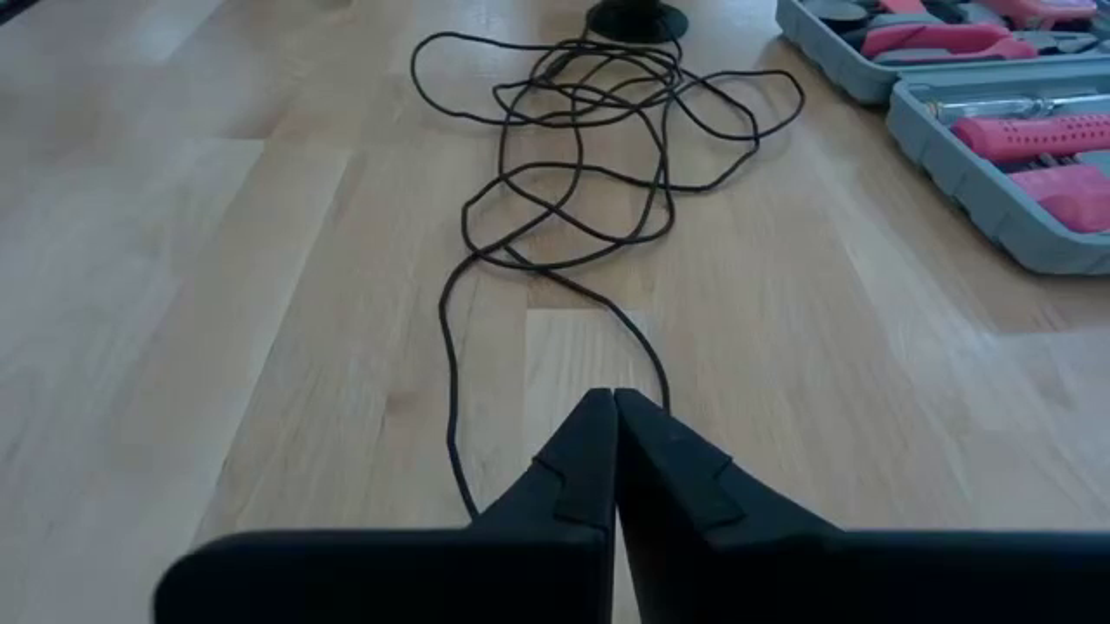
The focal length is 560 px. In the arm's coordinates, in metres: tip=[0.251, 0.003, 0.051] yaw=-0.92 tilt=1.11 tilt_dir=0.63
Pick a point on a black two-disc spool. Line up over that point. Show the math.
Black two-disc spool: pixel (642, 28)
Where the gripper would land: (589, 533)
Gap right in the image ~ 0.045 m
Gap up in the image ~ 0.313 m
Image right, in the arm's axes = (cos(yaw), sin(yaw)) = (cos(-0.92), sin(-0.92)) = (0.606, -0.796)
Image up, in the arm's axes = (-sin(yaw), cos(yaw)) = (0.796, 0.606)
Move = gap right * image right + gap up * image up = 0.045 * (0.606, -0.796) + 0.313 * (0.796, 0.606) = (0.276, 0.154) m
Goal = tip + move = (0.251, 0.003) + (0.276, 0.154) = (0.527, 0.157) m
Length of the move = sqrt(0.276**2 + 0.154**2) = 0.316 m
Lined up before moving (within 0.02 m)? 0.316 >= 0.02, so no
